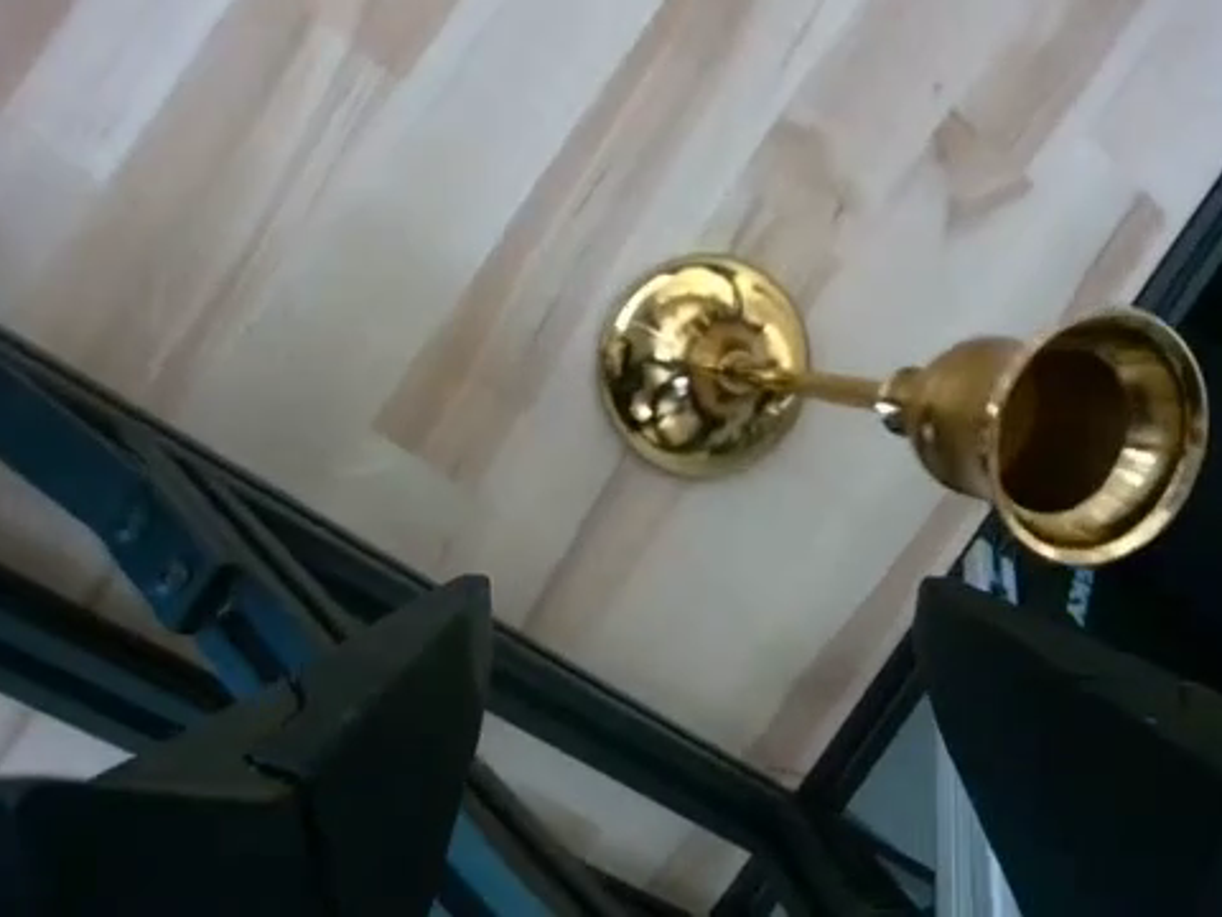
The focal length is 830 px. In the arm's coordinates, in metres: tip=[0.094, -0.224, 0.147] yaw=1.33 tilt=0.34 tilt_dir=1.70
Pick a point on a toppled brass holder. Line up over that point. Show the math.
Toppled brass holder: at (907, 406)
Where the gripper would land: (516, 426)
Gap right in the picture ≈ 0.039 m
Gap up in the picture ≈ 0.023 m
Picture right, in the arm's axes = (cos(yaw), sin(yaw)) = (cos(1.33), sin(1.33)) = (0.238, 0.971)
Picture up, in the arm's axes = (-sin(yaw), cos(yaw)) = (-0.971, 0.238)
Move = gap right * picture right + gap up * picture up = 0.039 * (0.238, 0.971) + 0.023 * (-0.971, 0.238) = (-0.013, 0.043) m
Goal = tip + move = (0.094, -0.224) + (-0.013, 0.043) = (0.081, -0.181) m
Length of the move = sqrt((-0.013)^2 + 0.043^2) = 0.045 m
Already lined up (within 0.02 m)? 0.045 >= 0.02, so no
